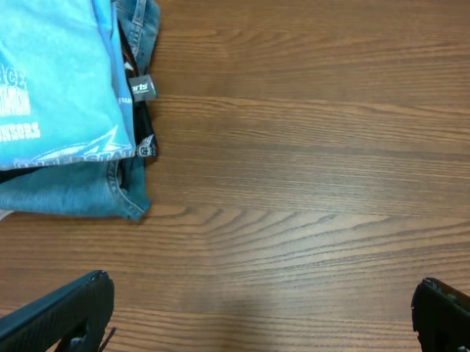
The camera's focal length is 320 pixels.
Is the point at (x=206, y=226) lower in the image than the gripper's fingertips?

No

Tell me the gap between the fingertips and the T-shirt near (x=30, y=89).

Approximately 295 millimeters

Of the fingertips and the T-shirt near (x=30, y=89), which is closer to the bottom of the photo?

The fingertips

